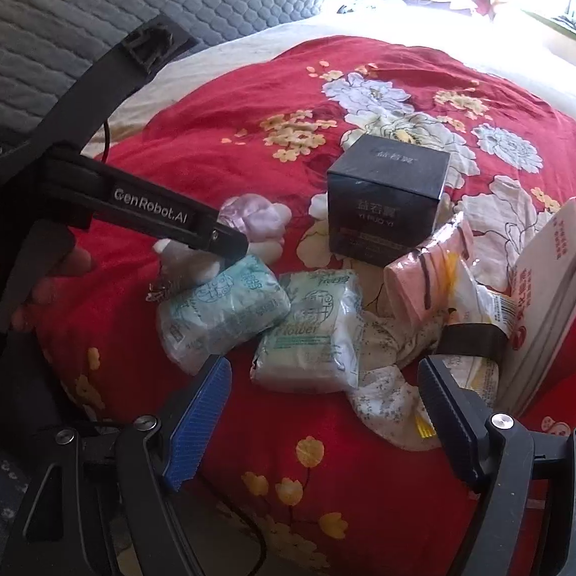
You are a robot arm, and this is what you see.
Prompt: Is it the floral cloth @ (383,400) or the black box @ (385,195) that's farther from the camera?
Response: the black box

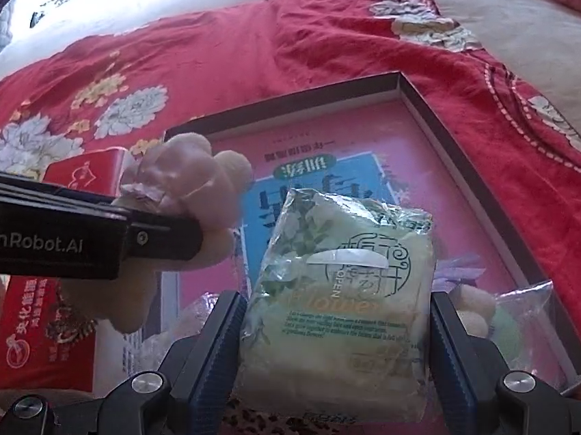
Prompt: Is it the green tissue pack @ (346,305) or the box @ (456,148) that's farther from the camera?
Response: the box

